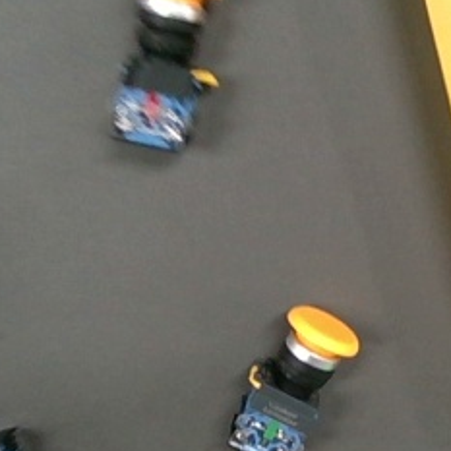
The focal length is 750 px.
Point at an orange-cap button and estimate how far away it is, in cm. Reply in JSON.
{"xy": [324, 333], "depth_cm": 36.1}
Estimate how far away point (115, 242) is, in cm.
38.1
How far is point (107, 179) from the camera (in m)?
0.373
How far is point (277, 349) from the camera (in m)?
0.395
